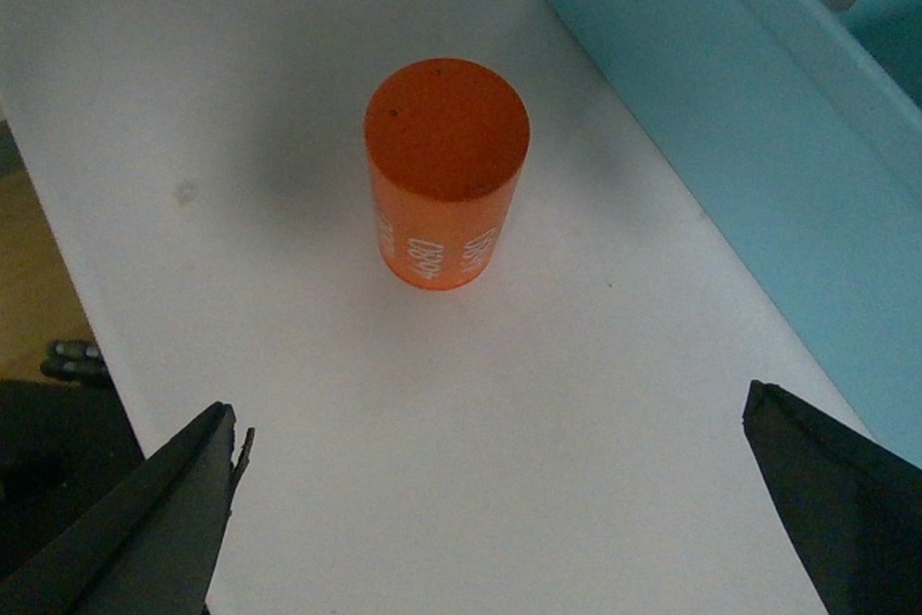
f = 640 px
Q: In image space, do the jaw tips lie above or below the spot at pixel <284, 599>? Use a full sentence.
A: In the image, the jaw tips are above the spot at pixel <284, 599>.
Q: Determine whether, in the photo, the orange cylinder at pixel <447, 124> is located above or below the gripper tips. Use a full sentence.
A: In the photo, the orange cylinder at pixel <447, 124> is above the gripper tips.
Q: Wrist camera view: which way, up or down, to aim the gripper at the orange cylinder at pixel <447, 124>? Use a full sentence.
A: From the wrist cam's viewpoint, getting the tool on the orange cylinder at pixel <447, 124> means going up.
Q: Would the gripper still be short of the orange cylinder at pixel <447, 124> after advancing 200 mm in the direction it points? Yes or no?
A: no
